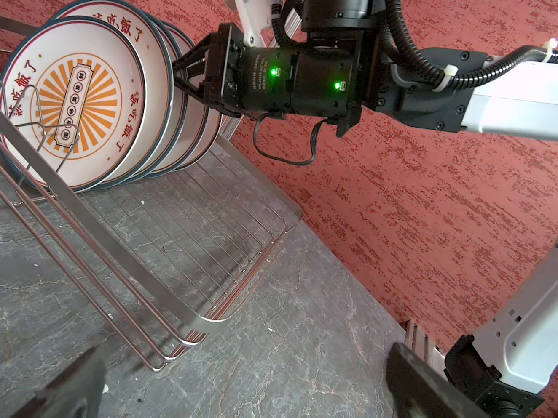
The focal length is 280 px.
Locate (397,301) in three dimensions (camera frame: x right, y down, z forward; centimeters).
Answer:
(29.0, 21.6, 76.4)

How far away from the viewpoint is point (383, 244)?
0.77 m

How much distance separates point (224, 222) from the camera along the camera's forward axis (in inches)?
19.94

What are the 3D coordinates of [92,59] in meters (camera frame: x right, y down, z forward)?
(-0.207, -0.154, 0.286)

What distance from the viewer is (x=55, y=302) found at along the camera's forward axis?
0.754 feet

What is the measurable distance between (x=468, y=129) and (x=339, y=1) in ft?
0.47

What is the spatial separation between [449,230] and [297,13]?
0.60 meters

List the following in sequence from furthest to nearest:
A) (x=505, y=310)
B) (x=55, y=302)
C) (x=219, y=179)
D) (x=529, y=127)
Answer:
(x=219, y=179)
(x=505, y=310)
(x=529, y=127)
(x=55, y=302)

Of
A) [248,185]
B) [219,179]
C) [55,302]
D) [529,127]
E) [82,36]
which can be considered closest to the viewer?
[55,302]

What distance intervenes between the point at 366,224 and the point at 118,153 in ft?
2.12

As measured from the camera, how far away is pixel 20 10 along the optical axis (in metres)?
0.38

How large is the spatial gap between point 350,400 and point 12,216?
1.471ft

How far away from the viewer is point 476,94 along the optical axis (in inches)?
9.47

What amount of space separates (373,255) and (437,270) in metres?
0.14

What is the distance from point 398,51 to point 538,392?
0.37 m

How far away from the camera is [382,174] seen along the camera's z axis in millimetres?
756

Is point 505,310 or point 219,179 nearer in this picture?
point 505,310

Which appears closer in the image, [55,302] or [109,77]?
[55,302]

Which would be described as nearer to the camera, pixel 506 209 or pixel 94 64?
pixel 94 64

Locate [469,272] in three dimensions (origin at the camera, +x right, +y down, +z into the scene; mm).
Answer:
(418, 130, 696)

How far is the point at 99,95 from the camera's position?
28.4cm

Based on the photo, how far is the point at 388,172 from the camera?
75.0 cm

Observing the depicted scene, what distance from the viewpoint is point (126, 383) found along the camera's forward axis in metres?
0.23
